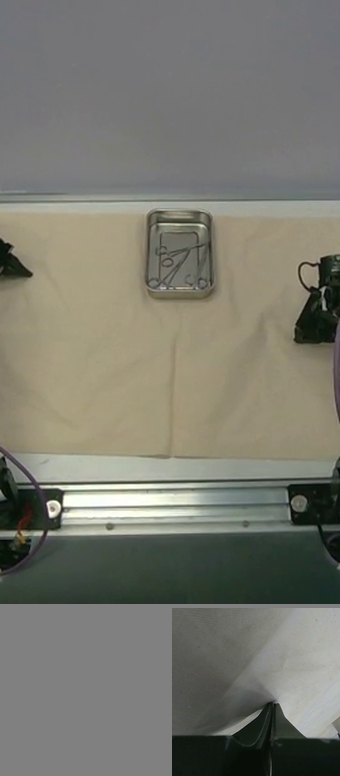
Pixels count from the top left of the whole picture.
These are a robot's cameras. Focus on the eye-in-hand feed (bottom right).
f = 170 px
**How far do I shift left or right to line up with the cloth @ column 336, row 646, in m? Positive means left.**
-0.047

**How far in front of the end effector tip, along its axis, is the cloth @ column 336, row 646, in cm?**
2.3

